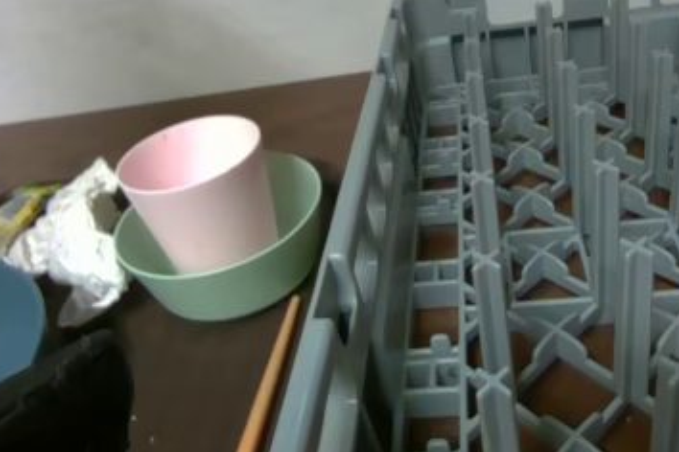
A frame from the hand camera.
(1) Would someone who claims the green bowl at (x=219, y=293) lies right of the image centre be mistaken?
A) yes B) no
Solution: A)
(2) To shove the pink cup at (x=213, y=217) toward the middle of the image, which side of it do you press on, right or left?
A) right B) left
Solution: B)
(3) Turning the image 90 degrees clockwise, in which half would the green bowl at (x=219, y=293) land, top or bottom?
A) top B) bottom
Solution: A)
